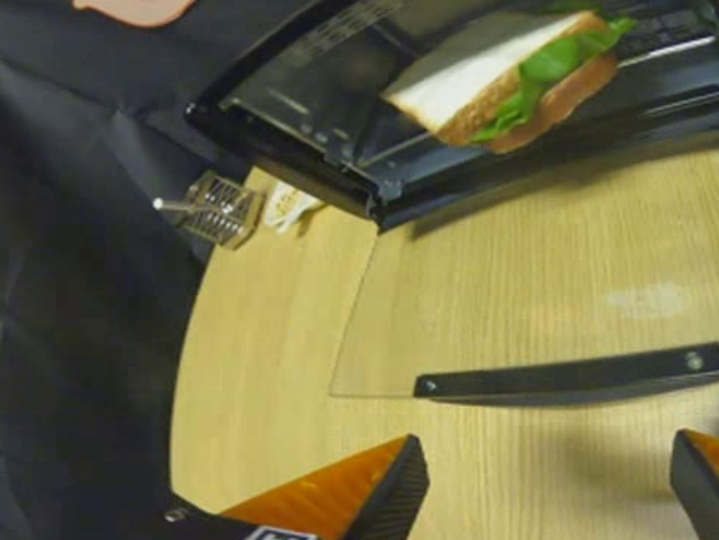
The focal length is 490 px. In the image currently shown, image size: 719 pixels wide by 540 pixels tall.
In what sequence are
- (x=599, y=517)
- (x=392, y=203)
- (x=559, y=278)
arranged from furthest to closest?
1. (x=392, y=203)
2. (x=559, y=278)
3. (x=599, y=517)

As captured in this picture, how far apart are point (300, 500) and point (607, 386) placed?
123 mm

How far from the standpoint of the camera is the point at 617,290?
21.9 centimetres

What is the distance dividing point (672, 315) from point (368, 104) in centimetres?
27.2

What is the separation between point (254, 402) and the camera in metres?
0.53

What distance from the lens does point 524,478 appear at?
0.745ft

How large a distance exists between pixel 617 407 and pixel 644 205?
12.3 centimetres

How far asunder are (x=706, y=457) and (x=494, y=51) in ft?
0.78

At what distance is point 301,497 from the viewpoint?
0.11m

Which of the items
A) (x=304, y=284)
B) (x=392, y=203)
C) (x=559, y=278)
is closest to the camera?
(x=559, y=278)

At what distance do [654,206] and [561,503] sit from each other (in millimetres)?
186

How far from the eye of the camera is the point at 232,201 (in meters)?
0.72

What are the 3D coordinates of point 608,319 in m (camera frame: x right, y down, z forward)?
(0.123, 0.029, 0.218)

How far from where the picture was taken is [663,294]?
0.20 meters

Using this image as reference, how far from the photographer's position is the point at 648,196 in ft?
0.72

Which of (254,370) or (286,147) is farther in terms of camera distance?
(254,370)

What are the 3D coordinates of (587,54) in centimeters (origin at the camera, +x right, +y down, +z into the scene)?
(10.0, -12.2, 19.4)

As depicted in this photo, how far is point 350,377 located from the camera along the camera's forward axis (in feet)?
1.26

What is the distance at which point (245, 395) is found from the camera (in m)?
0.55

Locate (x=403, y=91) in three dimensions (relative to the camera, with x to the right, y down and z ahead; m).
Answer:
(0.020, -0.127, 0.286)

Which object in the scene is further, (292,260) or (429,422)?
(292,260)

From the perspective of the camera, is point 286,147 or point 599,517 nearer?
point 599,517

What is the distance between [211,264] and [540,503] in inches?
29.24
